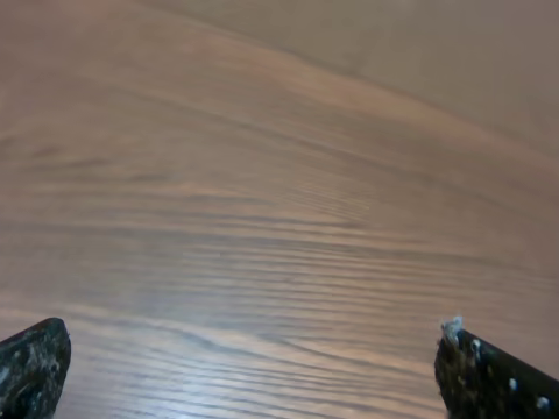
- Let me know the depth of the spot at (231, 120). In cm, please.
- 38.2 cm
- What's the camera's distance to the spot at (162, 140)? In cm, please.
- 33.2 cm
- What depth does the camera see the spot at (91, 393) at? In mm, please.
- 206 mm
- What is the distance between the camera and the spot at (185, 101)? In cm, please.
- 37.1 cm
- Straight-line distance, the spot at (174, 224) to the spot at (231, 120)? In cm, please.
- 14.1 cm
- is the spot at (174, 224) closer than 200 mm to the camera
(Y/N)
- N
